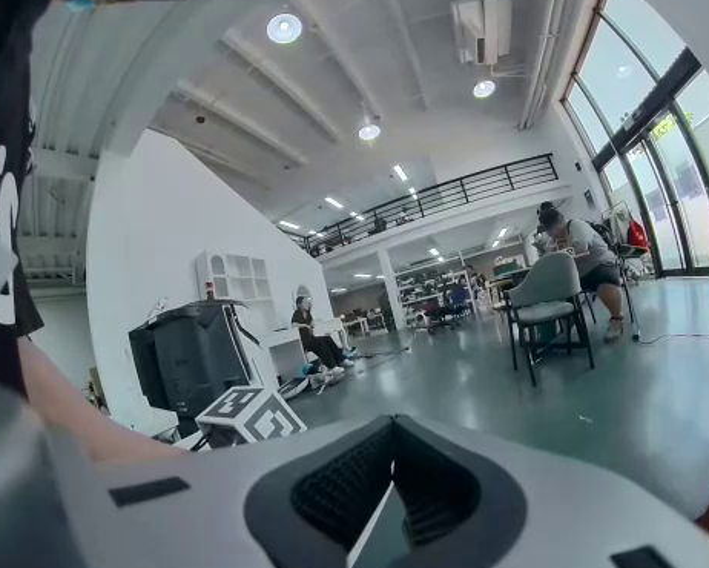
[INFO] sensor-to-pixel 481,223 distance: 5.5m
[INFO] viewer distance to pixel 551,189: 4.3m
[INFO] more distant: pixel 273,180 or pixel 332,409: pixel 273,180
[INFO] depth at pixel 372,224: 7.1m
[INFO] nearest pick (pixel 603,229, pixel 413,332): pixel 603,229
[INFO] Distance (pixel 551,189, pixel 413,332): 4.9m
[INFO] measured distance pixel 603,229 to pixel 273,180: 8.6m
